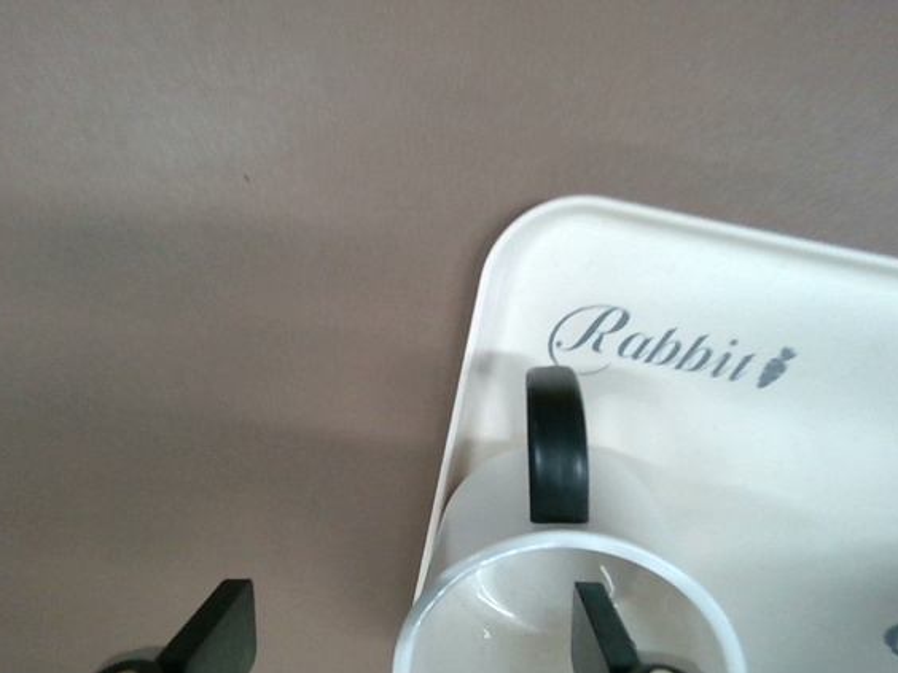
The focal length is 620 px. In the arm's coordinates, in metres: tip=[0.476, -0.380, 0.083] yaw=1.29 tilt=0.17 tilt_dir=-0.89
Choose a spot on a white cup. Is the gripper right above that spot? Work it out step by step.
White cup: at (486, 533)
Spot straight below the gripper: (412, 620)
Error right in the image ~ 0.019 m
Error up in the image ~ 0.020 m
Image right, in the arm's axes = (cos(yaw), sin(yaw)) = (cos(1.29), sin(1.29)) = (0.277, 0.961)
Image up, in the arm's axes = (-sin(yaw), cos(yaw)) = (-0.961, 0.277)
Move = error right * image right + error up * image up = 0.019 * (0.277, 0.961) + 0.020 * (-0.961, 0.277) = (-0.014, 0.024) m
Goal = tip + move = (0.476, -0.380) + (-0.014, 0.024) = (0.462, -0.356) m
Distance to move = sqrt((-0.014)**2 + 0.024**2) = 0.028 m
Lined up (within 0.02 m)? 0.028 >= 0.02, so no
